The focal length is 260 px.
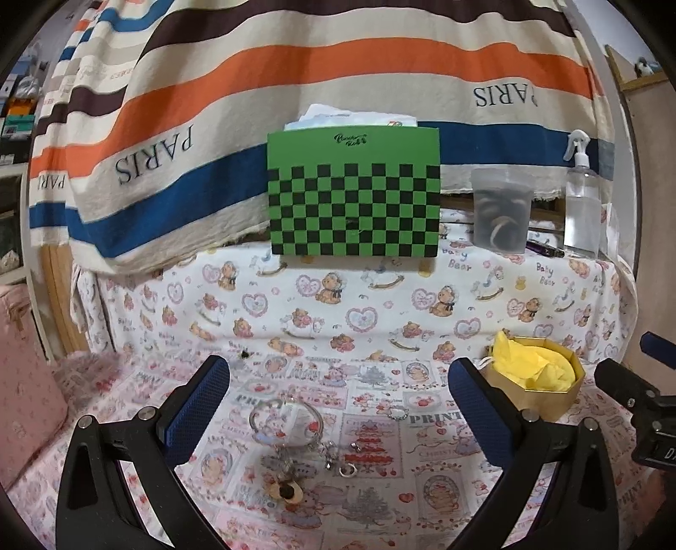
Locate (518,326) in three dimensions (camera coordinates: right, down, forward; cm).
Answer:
(24.0, 5.8, 27.8)

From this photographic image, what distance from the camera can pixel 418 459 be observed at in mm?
167

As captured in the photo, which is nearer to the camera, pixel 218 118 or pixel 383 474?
pixel 383 474

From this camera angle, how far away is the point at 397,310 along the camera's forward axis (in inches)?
11.32

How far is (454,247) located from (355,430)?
22.9 centimetres

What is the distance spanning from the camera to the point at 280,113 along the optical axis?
0.935ft

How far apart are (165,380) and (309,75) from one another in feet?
1.49

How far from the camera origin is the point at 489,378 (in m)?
0.22

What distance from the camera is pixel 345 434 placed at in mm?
199

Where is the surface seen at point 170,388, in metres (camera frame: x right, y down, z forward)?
(-0.198, 0.125, 0.244)

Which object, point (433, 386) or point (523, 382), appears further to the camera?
point (433, 386)

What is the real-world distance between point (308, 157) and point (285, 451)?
26.5 cm

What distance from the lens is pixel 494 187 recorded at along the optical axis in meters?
0.26

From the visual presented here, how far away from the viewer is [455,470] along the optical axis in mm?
147

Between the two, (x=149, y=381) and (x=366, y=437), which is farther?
(x=149, y=381)

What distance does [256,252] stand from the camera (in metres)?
0.30

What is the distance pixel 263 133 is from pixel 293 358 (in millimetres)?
288

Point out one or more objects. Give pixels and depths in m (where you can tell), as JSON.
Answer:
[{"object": "silver bangle", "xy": [285, 421]}, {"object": "little ring", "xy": [397, 413]}, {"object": "cloudy plastic tub", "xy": [501, 210], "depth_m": 0.261}, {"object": "clear spray bottle", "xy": [583, 203]}, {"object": "worktop", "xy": [380, 499], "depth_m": 0.133}, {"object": "green checkered tissue box", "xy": [354, 195], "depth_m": 0.237}]
